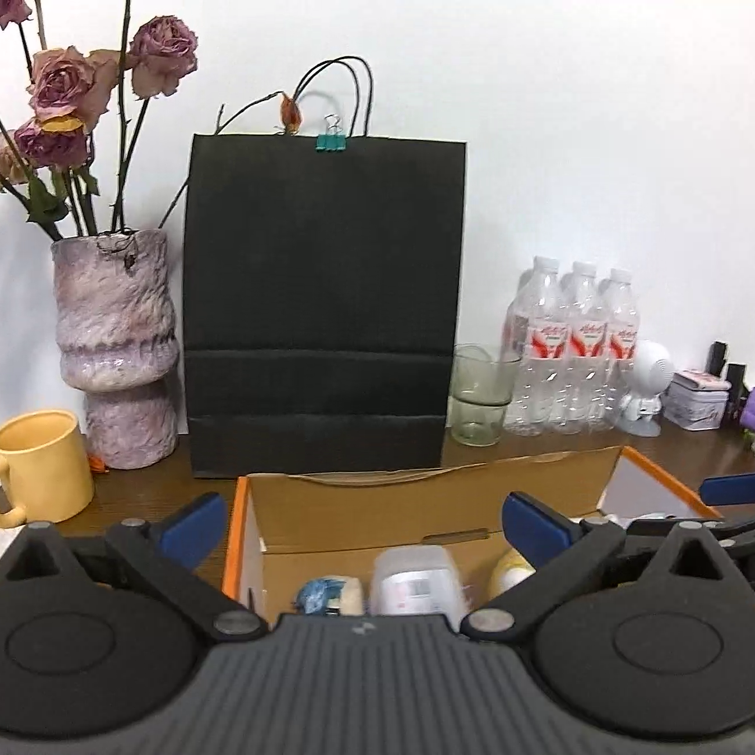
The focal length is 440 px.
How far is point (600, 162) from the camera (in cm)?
47.1
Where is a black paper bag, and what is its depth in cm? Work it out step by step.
Position in the image: (322, 302)
Edges: (183, 305), (458, 310)
Apparent size = sqrt((458 - 183)^2 + (310 - 305)^2) = 275 px
Real size ≈ 25.0 cm
Depth = focal length * real size / apparent size = 440 * 25.0 / 275 = 40.0 cm
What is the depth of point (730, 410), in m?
0.556
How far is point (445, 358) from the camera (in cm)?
40.6
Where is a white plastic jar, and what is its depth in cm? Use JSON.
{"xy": [414, 575], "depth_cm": 19.9}
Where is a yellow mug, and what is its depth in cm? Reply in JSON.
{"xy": [40, 465], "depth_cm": 28.6}
